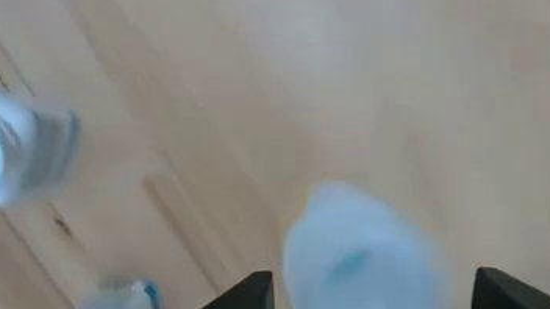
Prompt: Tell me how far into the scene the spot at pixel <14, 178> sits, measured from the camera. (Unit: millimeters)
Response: Maybe 237 mm.

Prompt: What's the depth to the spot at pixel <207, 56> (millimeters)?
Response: It's 160 mm away.

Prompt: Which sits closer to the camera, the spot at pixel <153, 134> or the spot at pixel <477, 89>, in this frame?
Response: Closer: the spot at pixel <477, 89>

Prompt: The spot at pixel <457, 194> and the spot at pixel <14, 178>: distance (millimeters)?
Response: Estimated: 190 mm.

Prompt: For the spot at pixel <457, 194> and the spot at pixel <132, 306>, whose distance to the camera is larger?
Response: The spot at pixel <132, 306> is farther.

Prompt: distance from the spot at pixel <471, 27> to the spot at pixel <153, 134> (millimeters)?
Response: I get 201 mm.

